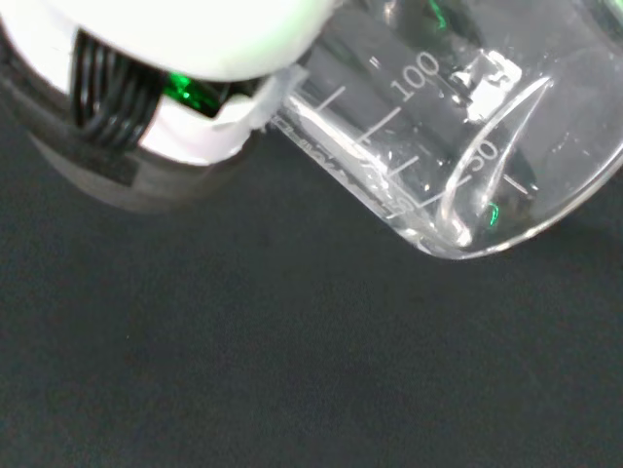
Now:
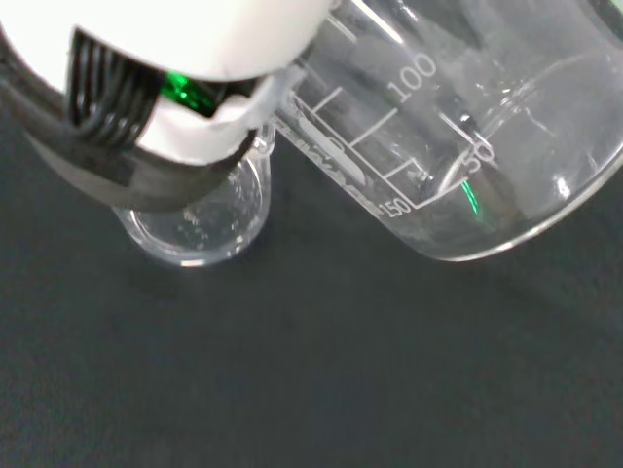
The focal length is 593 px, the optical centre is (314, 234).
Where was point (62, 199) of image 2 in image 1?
[5, 132]
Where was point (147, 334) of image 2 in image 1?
[118, 270]
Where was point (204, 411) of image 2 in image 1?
[189, 342]
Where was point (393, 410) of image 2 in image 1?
[378, 323]
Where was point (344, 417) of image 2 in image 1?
[331, 334]
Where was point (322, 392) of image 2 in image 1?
[307, 312]
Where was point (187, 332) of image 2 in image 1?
[161, 265]
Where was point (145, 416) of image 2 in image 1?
[127, 353]
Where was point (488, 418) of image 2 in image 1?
[469, 321]
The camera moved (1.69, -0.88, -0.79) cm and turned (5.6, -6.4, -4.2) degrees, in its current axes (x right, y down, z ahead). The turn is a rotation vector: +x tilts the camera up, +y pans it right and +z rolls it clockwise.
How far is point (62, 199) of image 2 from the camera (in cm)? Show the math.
Same point in image 1: (5, 132)
Lens distortion: small
Without the rotation = (5, 132) rotated by (-5.6, 6.4, 4.2) degrees = (94, 176)
Shift in x = 94 - 62 = 32 px
Pixels from centre = 94 - 314 = -220 px
Depth = (focal length × move right - pixels from centre × move ahead) / shift = (593 × 1.69 - (-220) × (-0.79)) / 32 = (1002.17 - 173.8) / 32 = 828.37 / 32 = 25.9 cm
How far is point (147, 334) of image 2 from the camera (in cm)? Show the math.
Same point in image 1: (118, 270)
Lens distortion: small
Without the rotation = (118, 270) rotated by (-5.6, 6.4, 4.2) degrees = (184, 315)
Shift in x = 184 - 147 = 37 px
Pixels from centre = 184 - 314 = -130 px
Depth = (focal length × move right - pixels from centre × move ahead) / shift = (593 × 1.69 - (-130) × (-0.79)) / 37 = (1002.17 - 102.7) / 37 = 899.47 / 37 = 24.3 cm
